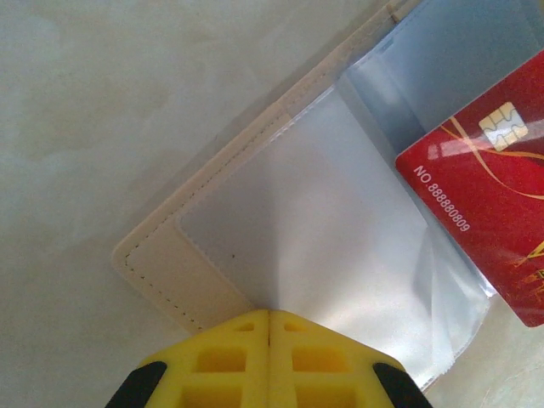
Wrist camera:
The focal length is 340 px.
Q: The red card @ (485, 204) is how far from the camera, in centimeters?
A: ~9.6 cm
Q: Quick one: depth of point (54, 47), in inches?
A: ~2.9 in
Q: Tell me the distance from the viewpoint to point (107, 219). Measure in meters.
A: ~0.081 m
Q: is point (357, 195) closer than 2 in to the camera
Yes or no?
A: no
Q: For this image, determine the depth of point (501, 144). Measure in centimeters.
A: ~8.7 cm
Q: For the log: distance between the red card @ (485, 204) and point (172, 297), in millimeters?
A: ~92 mm
